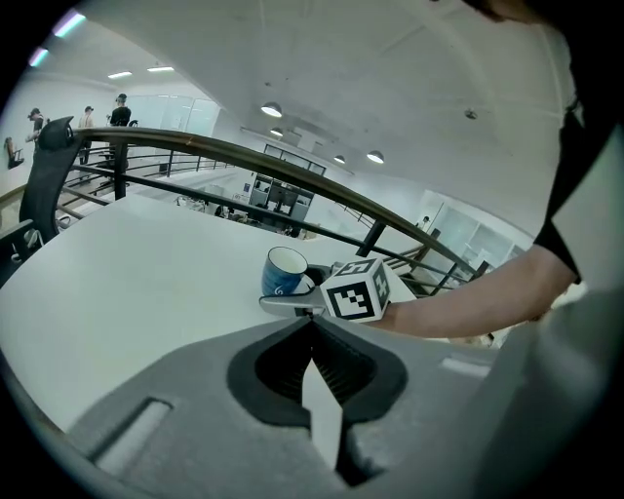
Can you tell if point 339,282 is closer to the camera than point 294,285? -> yes
170 mm — is point 220,144 closer than that to the camera? -> no
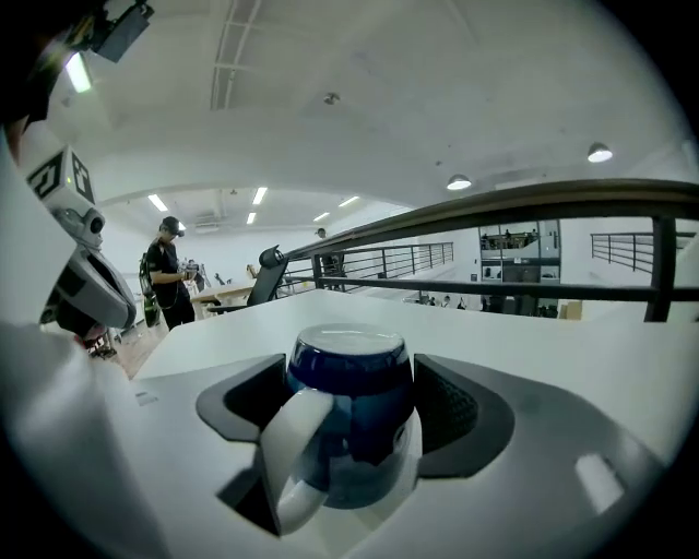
Can you tell if point 481,197 is closer to the camera than point 403,128? -> yes
1000 mm — is point 374,190 closer than that to the camera? -> no
